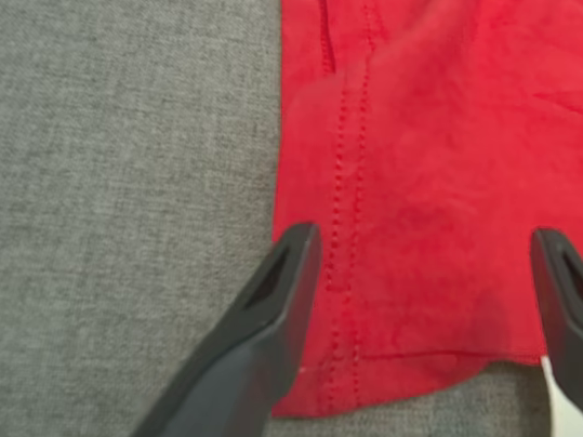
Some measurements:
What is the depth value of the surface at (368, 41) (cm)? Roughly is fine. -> 15
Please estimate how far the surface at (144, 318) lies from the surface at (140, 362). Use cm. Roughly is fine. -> 1
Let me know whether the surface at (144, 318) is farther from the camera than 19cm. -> No
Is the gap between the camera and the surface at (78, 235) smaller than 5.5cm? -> No
